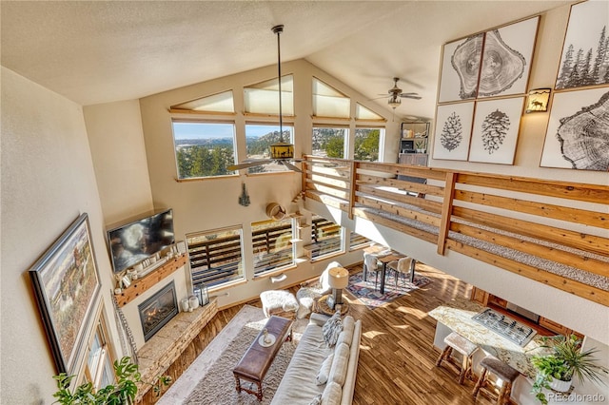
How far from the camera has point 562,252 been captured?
88.6 inches

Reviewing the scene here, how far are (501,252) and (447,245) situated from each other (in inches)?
20.8

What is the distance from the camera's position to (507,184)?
2604 mm

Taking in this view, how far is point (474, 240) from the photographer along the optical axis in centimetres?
300

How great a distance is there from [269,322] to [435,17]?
5.44 m

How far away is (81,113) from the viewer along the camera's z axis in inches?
128

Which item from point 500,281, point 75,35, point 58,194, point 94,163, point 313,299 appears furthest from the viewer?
point 313,299

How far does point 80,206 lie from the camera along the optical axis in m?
2.64

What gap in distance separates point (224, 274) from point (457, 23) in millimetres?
6185

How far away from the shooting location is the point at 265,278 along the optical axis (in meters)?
6.27

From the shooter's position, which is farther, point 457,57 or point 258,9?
point 457,57

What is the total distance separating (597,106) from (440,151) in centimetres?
181

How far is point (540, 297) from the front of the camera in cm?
237

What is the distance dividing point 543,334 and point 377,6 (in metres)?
5.81

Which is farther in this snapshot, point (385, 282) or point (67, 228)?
point (385, 282)

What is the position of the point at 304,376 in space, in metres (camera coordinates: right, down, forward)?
(0.01, 2.47, 3.61)

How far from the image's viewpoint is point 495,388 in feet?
12.8

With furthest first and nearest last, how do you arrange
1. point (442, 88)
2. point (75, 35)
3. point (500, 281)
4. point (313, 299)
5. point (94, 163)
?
point (313, 299), point (442, 88), point (94, 163), point (500, 281), point (75, 35)

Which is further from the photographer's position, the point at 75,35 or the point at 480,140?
the point at 480,140

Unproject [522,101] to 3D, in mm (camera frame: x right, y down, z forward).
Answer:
(2829, -1313, 3303)

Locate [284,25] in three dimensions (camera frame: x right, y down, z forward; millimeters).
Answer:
(-232, -2014, 2893)

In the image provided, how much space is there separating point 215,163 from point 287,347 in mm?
3861

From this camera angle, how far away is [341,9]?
292 cm
